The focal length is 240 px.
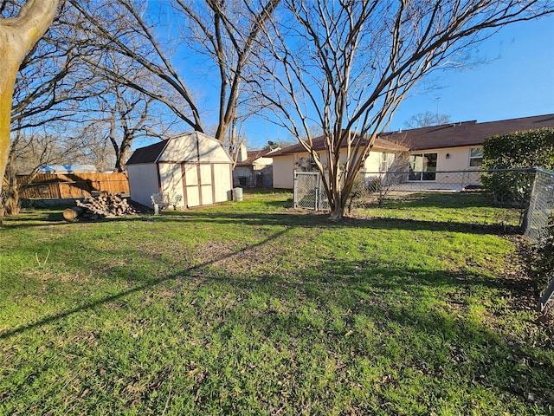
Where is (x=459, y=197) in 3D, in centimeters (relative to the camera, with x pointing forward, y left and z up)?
(1091, -813, 48)

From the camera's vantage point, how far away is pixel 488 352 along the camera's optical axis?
2.18 metres

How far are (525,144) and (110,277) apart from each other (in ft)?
40.8

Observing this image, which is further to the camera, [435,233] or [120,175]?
[120,175]

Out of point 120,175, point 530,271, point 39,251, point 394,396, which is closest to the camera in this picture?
point 394,396

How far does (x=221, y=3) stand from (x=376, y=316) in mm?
9484

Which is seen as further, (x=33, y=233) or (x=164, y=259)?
(x=33, y=233)

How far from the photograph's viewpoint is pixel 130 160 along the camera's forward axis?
13.6 m

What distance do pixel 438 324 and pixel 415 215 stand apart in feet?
19.2

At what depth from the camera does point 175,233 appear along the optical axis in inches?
253

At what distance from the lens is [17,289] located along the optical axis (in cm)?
349

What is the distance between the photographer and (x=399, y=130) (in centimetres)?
2066

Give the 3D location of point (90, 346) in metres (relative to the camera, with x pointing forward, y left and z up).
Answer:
(2.36, 1.80, -1.33)

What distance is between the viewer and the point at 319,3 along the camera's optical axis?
5820 millimetres

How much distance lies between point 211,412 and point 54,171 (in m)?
32.4

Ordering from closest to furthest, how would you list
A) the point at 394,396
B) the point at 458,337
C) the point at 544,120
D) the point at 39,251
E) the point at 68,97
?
1. the point at 394,396
2. the point at 458,337
3. the point at 39,251
4. the point at 68,97
5. the point at 544,120

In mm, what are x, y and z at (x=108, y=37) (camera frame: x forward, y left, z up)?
(7711, 5308, 5363)

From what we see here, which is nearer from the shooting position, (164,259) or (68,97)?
(164,259)

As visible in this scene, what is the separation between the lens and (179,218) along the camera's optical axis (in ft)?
28.0

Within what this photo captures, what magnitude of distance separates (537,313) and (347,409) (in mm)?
2581

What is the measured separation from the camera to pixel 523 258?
4.07 metres

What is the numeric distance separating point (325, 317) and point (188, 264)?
264 cm

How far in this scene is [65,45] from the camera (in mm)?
7293
